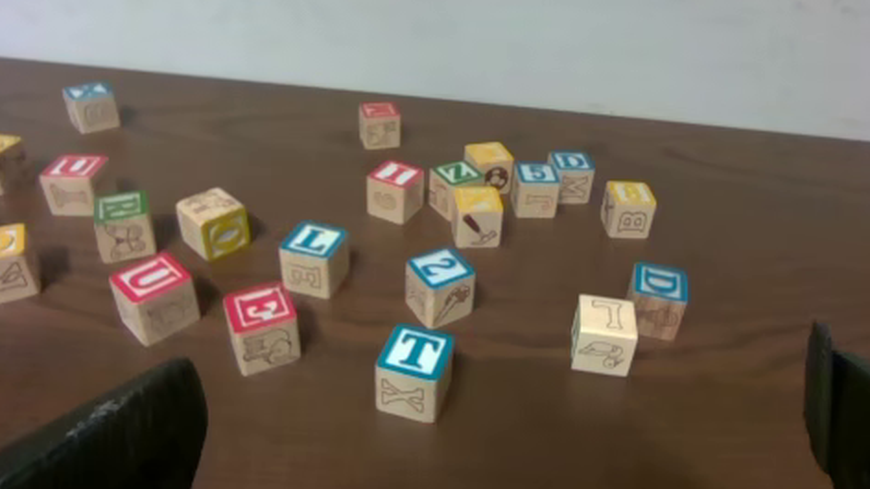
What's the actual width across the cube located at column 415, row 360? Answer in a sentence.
The true width of the cube located at column 415, row 360 is 1.3 inches.

